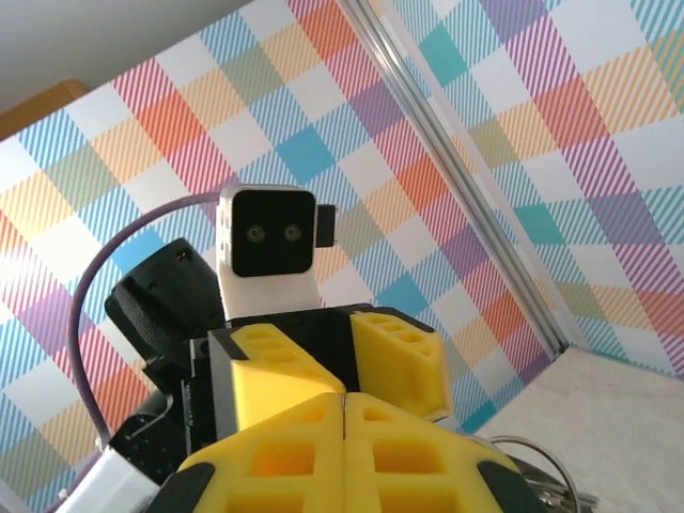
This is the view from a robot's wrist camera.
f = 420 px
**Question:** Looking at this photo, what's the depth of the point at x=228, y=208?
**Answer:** Approximately 190 millimetres.

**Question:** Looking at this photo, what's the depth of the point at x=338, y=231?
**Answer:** Approximately 823 millimetres.

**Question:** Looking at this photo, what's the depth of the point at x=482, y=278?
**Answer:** Approximately 907 millimetres.

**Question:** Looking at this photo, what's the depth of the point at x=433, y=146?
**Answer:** Approximately 856 millimetres.

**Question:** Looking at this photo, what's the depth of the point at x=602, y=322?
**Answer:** Approximately 787 millimetres.

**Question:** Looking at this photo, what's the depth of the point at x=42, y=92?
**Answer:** Approximately 2448 millimetres.

